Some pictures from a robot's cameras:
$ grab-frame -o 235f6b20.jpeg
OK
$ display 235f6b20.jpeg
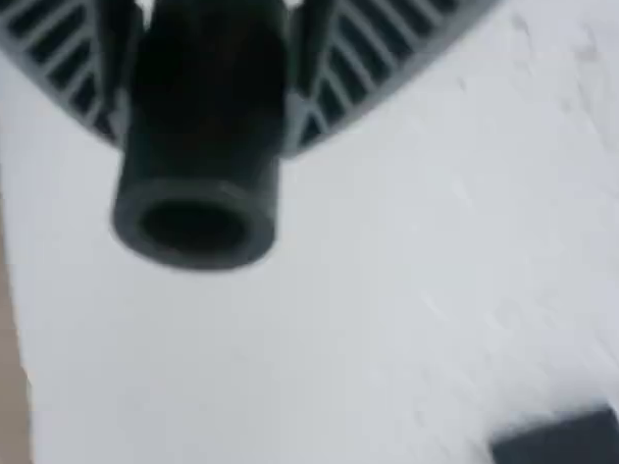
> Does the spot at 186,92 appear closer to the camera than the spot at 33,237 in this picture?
Yes
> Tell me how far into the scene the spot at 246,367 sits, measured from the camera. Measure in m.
Estimated at 0.248 m.
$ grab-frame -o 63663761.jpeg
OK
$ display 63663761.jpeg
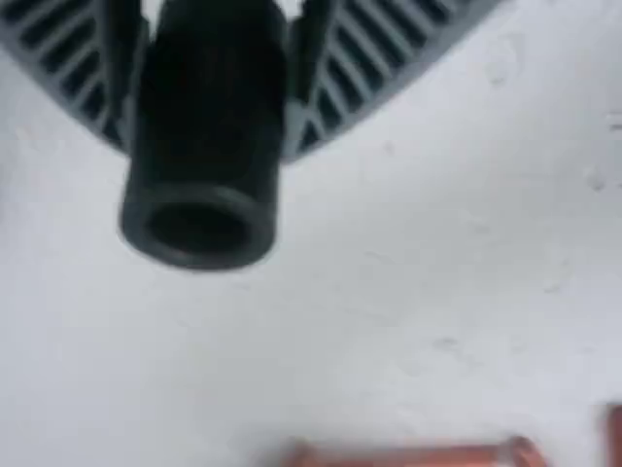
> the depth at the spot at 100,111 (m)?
Looks like 0.113 m.
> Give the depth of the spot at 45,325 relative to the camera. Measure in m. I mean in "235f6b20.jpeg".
Roughly 0.248 m from the viewpoint.
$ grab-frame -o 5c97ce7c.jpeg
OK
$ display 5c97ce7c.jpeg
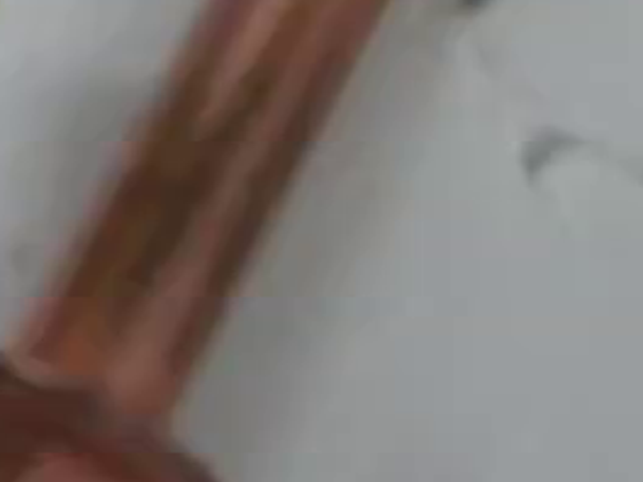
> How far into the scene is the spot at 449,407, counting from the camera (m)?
The spot at 449,407 sits about 0.138 m away.
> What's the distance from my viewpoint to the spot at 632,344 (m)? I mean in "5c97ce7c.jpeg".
It's 0.131 m away.
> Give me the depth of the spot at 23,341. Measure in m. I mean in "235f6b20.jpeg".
0.246 m from the camera.
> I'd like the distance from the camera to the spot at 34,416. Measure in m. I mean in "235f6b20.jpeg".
Roughly 0.238 m from the viewpoint.
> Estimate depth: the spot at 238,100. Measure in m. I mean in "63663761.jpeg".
Close to 0.106 m.
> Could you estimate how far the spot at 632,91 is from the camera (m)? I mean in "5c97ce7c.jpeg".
Around 0.125 m.
